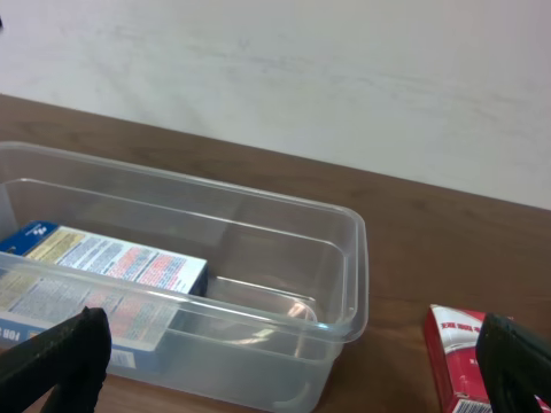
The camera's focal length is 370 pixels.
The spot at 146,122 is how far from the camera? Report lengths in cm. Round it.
65 cm.

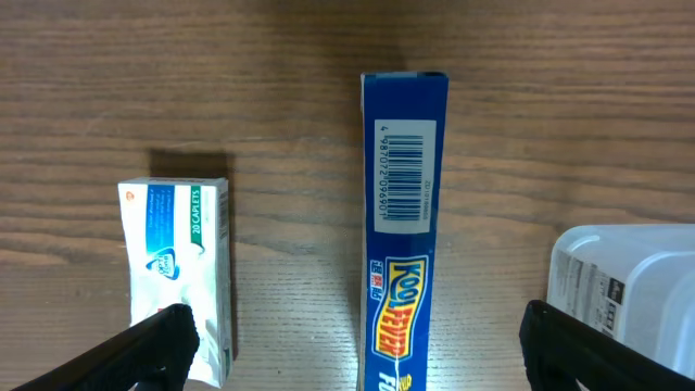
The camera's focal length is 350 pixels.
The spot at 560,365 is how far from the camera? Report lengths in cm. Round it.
8 cm.

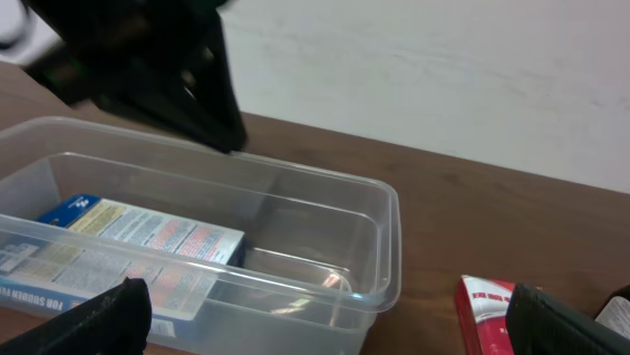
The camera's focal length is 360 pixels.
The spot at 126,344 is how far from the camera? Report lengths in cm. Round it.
9 cm.

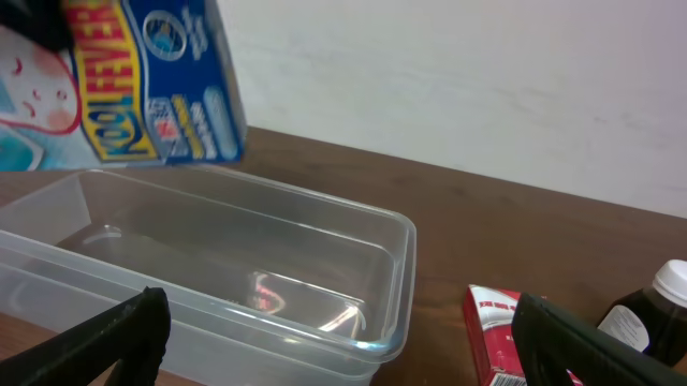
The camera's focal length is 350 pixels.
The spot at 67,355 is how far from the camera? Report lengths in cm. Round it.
6 cm.

